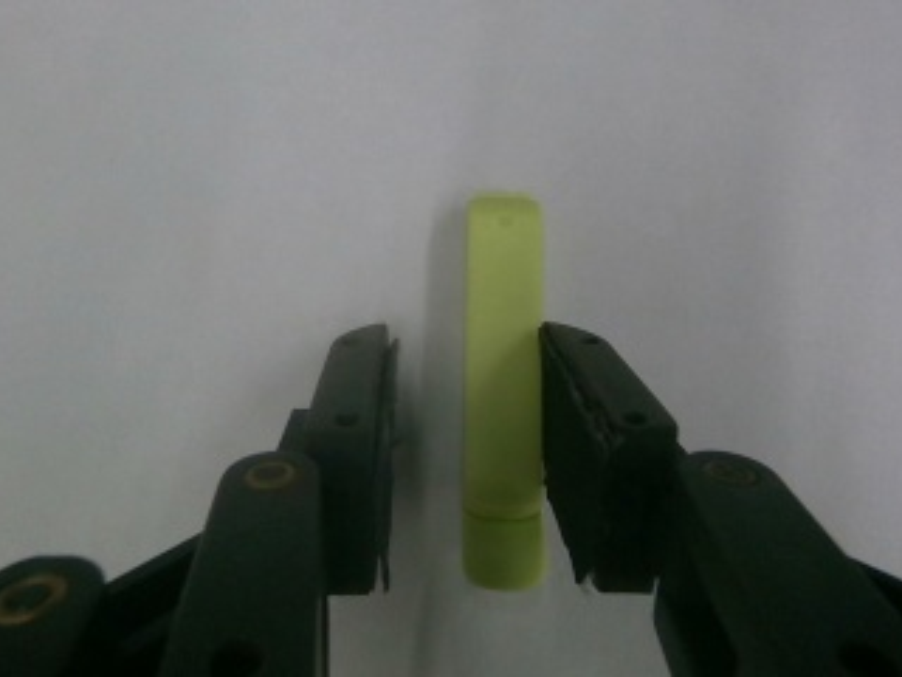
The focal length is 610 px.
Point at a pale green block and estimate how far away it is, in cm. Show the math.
Pixel: (503, 317)
Edge pixels: (466, 392), (539, 392)
Size in pixels = 539 - 466 = 73 px
Real size ≈ 1.1 cm
Depth = focal length · real size / size in pixels = 610 · 1.1 / 73 = 9.2 cm
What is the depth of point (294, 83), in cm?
11.9
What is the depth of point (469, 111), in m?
0.120
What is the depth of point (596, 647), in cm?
10.3
